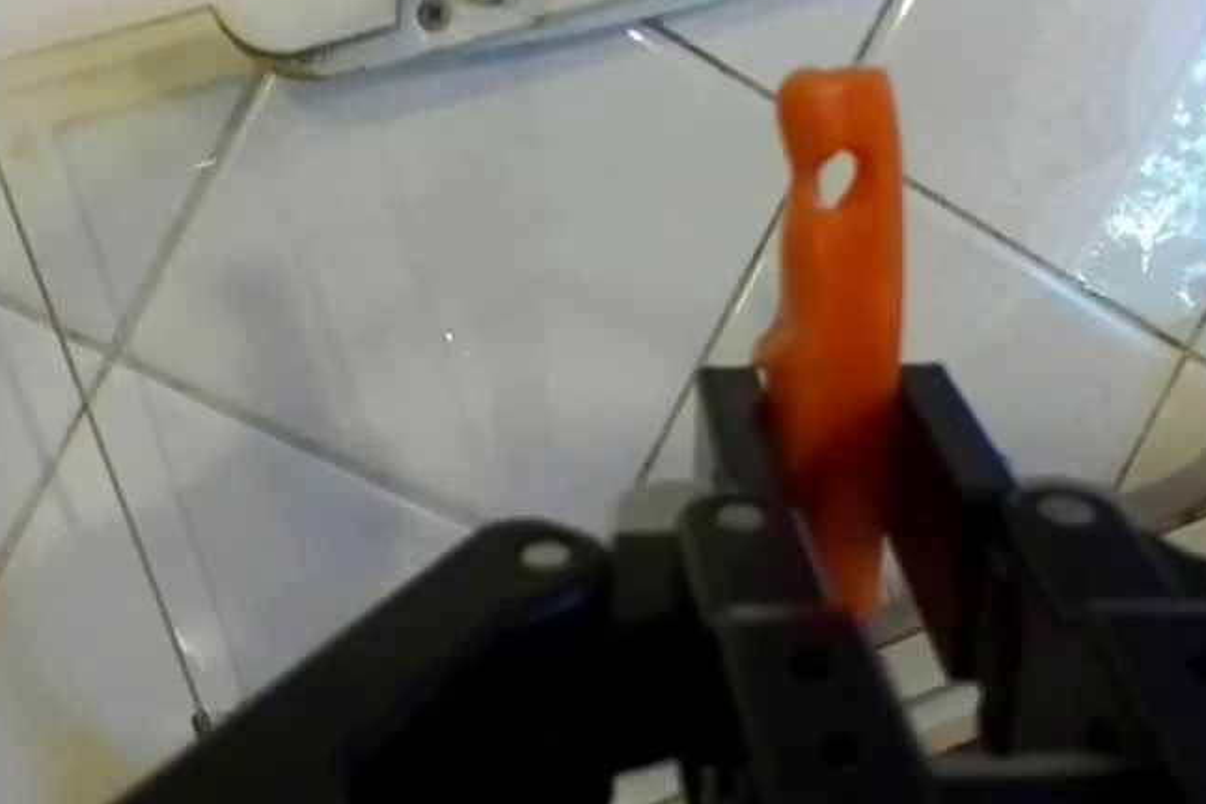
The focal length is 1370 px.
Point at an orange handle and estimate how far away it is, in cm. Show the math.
Position in the image: (826, 351)
Endpoints: (764, 333), (902, 344)
Span in the image = √((902 - 764)² + (344 - 333)²) = 138 px
Physical span ≈ 1.6 cm
Depth = focal length · physical span / span in the image = 1370 · 1.6 / 138 = 15.9 cm
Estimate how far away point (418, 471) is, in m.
0.286
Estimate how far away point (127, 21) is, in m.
0.262
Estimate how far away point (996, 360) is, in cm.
31.8
